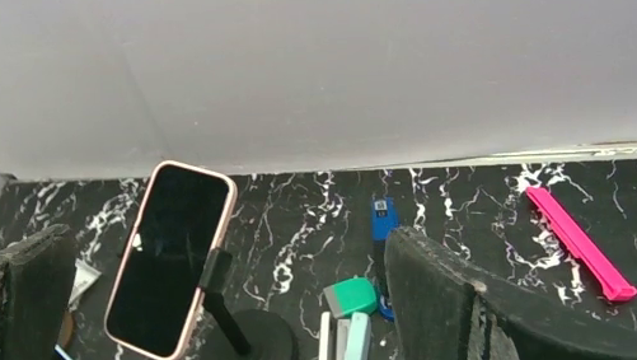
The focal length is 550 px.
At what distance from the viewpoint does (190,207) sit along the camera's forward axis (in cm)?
43.2

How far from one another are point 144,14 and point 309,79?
22.4cm

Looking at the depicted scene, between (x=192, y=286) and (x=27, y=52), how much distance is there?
527mm

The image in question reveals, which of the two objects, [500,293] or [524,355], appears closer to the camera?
[524,355]

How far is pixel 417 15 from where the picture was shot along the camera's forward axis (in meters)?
0.63

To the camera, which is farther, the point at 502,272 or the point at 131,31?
the point at 131,31

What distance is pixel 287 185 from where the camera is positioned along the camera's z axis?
0.79m

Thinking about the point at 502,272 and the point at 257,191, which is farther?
the point at 257,191

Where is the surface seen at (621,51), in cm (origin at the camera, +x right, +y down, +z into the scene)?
(32.4, -13.9, 63.0)

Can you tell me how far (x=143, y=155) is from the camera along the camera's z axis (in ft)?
2.82

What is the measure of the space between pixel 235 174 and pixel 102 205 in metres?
0.22

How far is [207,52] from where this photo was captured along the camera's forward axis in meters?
0.70

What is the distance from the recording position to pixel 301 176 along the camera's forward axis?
2.612ft

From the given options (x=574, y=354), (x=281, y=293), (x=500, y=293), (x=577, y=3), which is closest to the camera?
(x=574, y=354)

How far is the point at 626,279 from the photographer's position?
590 mm

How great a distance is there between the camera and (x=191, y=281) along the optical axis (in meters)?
0.42

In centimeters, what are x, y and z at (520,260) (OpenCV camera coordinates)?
(21.7, 8.7, 62.9)

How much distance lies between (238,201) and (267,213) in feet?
0.18

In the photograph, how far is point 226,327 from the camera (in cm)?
54.8

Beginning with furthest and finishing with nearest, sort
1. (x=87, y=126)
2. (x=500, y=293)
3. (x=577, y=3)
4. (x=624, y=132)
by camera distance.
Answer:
(x=87, y=126)
(x=624, y=132)
(x=577, y=3)
(x=500, y=293)

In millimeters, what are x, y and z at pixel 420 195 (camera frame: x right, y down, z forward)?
(127, 19, 725)

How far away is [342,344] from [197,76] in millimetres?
392

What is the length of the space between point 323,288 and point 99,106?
0.43 m
